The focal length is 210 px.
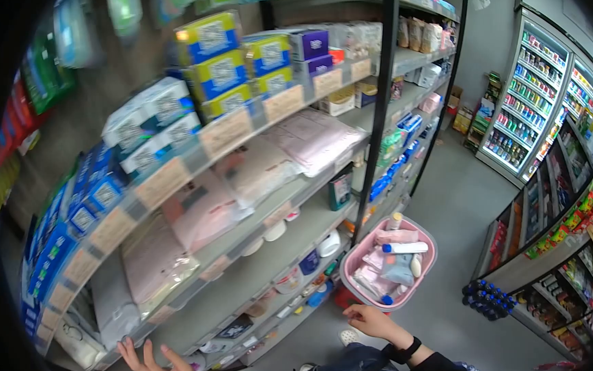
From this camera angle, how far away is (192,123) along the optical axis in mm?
191

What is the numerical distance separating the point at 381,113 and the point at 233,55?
310 millimetres

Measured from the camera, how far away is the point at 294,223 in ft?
1.91

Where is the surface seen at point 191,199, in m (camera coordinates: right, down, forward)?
(-0.181, 0.023, 0.328)

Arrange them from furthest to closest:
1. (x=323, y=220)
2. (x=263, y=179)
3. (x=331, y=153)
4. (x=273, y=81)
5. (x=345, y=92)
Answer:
(x=323, y=220), (x=345, y=92), (x=331, y=153), (x=263, y=179), (x=273, y=81)

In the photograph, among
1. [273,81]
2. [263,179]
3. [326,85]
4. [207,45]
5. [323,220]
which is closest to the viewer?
[207,45]

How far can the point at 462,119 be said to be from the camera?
2.13 metres

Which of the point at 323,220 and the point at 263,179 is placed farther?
the point at 323,220

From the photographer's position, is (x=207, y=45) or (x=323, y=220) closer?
(x=207, y=45)

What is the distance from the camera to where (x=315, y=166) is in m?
0.38

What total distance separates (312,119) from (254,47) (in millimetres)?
317

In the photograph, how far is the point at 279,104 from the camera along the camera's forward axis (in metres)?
0.23

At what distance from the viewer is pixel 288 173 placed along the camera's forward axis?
0.37 metres

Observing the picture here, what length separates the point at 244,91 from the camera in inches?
7.80

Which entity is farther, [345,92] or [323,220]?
[323,220]

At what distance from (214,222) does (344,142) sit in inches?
11.24

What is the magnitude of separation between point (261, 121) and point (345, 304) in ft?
4.22

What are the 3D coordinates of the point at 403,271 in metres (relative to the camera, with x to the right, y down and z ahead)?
(0.413, 0.336, 0.695)

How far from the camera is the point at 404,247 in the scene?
2.445 feet

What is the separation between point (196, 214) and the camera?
31.1 cm

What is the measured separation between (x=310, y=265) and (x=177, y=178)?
2.024 ft

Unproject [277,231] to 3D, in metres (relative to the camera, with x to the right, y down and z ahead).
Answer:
(-0.053, 0.126, 0.571)

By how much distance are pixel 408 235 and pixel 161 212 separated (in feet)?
2.95
